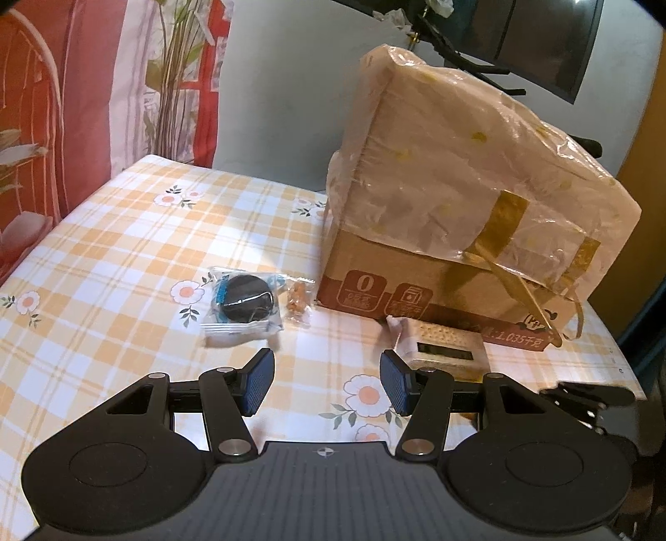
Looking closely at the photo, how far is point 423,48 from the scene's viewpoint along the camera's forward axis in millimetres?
1260

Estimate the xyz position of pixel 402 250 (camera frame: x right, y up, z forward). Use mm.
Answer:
(59, 25, 237)

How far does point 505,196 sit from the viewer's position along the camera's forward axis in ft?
0.639

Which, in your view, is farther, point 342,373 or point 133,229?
point 133,229

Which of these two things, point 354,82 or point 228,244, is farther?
point 354,82

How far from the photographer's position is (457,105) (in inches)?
6.25

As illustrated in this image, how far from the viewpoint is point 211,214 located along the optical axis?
1.175ft

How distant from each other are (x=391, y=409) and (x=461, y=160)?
18.7cm

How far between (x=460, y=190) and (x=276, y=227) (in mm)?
231

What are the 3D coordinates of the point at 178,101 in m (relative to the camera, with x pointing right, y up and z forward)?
(-0.302, 0.371, 0.508)

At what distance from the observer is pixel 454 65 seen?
94.9cm

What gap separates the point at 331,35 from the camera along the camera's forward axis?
1.003m

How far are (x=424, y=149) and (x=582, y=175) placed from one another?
133 mm

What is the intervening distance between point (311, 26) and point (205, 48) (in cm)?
68.5

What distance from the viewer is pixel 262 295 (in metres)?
0.244

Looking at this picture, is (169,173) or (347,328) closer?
(347,328)

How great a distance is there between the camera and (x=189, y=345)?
219 millimetres

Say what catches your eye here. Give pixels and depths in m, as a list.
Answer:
- small nut packet (297,301): 0.278 m
- dark cookie packet (241,306): 0.236 m
- bag-draped cardboard box (453,233): 0.220 m
